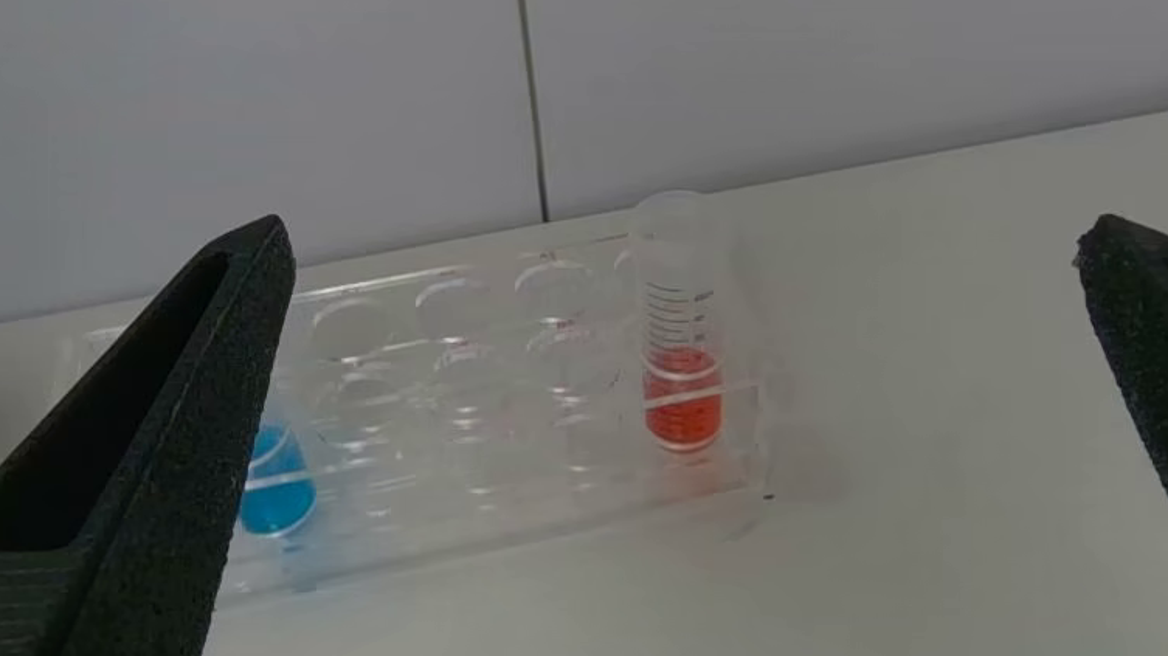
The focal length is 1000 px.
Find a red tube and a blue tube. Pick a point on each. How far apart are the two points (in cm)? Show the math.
Red tube: at (681, 345), depth ≈ 32.2 cm
Blue tube: at (275, 486), depth ≈ 35.6 cm
Offset in the image plane ≈ 15.2 cm
Depth offset = 35.6 − 32.2 = 3.4 cm
Total distance = √(offset in the image plane² + depth offset²) = √(15.2² + 3.4²) = 15.6 cm
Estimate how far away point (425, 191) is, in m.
0.485
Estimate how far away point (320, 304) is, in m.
0.465
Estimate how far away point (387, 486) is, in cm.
39.8
